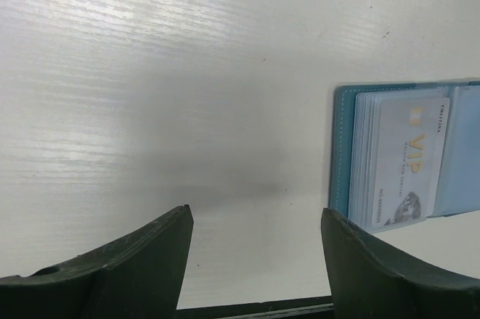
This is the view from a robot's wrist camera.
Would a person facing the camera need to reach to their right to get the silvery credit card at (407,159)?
no
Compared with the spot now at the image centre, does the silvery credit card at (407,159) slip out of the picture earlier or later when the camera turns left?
earlier
